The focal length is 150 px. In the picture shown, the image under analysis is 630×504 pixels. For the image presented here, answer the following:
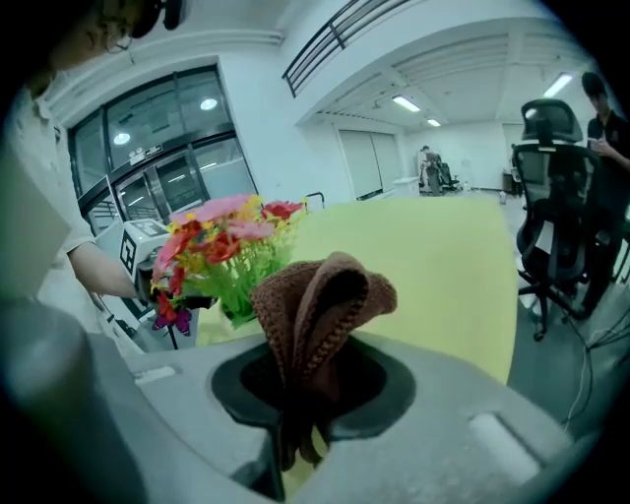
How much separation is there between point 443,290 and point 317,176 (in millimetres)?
3564

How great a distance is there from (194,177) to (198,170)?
151 mm

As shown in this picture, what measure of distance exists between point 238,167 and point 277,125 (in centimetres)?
117.9

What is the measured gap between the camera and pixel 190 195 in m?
2.190

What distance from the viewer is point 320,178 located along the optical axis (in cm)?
326.4

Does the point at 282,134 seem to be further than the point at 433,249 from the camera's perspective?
Yes

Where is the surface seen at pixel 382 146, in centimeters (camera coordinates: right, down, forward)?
(236.3, -391.3, 441.6)

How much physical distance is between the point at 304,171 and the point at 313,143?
0.751m

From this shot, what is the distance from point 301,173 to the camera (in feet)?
9.852

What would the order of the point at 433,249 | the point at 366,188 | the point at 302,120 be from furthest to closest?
the point at 366,188, the point at 302,120, the point at 433,249

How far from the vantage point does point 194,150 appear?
2.005 metres

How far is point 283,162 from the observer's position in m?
2.738

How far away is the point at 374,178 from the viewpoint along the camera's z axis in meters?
4.556

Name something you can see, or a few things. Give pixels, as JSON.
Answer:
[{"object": "flowers", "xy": [221, 247]}, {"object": "black office chair", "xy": [551, 198]}, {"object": "folded brown knitted cloth", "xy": [320, 306]}]

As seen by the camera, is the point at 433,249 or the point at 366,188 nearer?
the point at 433,249

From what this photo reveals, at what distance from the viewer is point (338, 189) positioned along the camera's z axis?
3605mm

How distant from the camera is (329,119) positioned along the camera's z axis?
2.943m

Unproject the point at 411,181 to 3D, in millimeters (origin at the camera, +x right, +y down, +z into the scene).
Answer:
(2889, -2218, 3809)
